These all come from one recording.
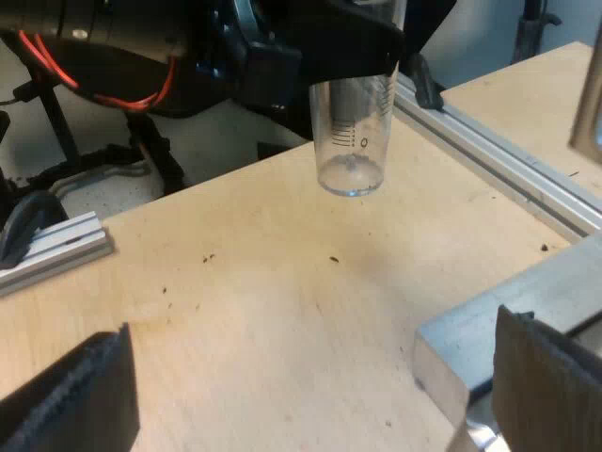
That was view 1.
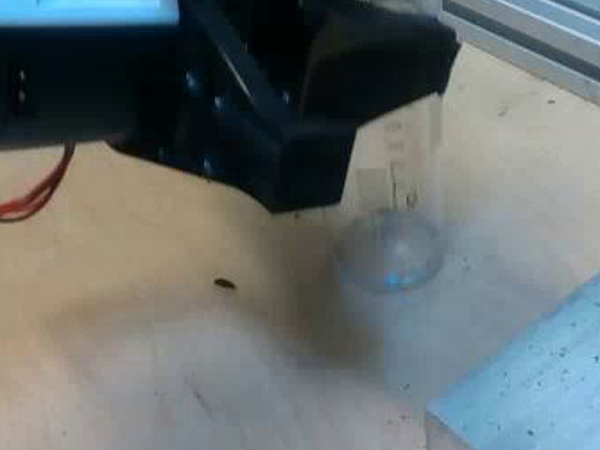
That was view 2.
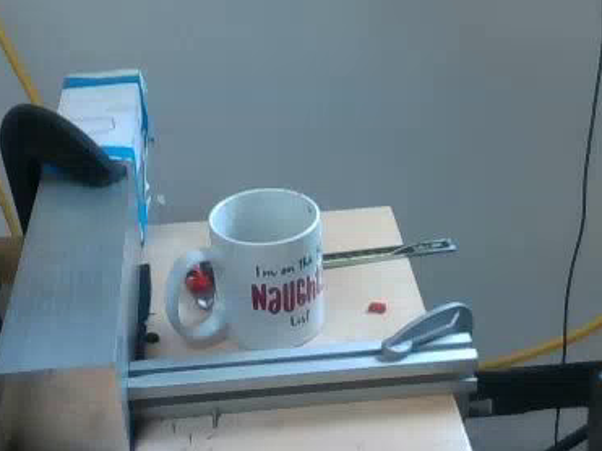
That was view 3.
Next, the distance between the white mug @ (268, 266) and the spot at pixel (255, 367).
The distance is about 72 millimeters.
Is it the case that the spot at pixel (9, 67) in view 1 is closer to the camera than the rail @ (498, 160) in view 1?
no
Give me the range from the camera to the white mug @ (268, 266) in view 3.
The camera is 695 millimeters from the white mug @ (268, 266) in view 3.
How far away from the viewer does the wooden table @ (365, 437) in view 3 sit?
Roughly 655 millimeters.
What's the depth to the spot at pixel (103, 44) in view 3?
1319 millimeters.
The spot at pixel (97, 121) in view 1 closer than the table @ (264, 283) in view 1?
no
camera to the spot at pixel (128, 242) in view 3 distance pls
The spot at pixel (128, 242) in view 3 sits about 755 millimeters away.
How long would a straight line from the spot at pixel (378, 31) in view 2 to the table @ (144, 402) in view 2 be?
Straight line: 152 millimeters.
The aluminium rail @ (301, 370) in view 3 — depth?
The aluminium rail @ (301, 370) in view 3 sits about 666 millimeters away.
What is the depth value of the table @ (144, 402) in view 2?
Around 362 millimeters.
